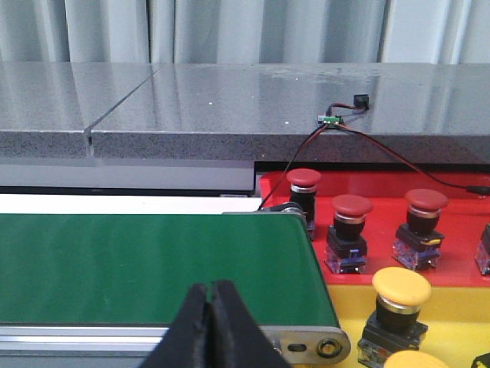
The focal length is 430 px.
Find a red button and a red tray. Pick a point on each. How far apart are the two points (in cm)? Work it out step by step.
Red button: pixel (347, 204), depth ≈ 40.3 cm
Red tray: pixel (464, 219), depth ≈ 53.0 cm
Offset in the image plane ≈ 18.4 cm
Depth offset = 53.0 - 40.3 = 12.7 cm
Total distance = sqrt(offset in the image plane^2 + depth offset^2) = sqrt(18.4^2 + 12.7^2) = 22.4 cm
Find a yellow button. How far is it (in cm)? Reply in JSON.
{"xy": [401, 286], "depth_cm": 29.5}
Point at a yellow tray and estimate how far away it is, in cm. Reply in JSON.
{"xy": [456, 313], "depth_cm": 36.9}
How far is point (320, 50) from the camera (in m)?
1.133
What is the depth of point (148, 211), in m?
0.568
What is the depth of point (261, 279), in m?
0.317
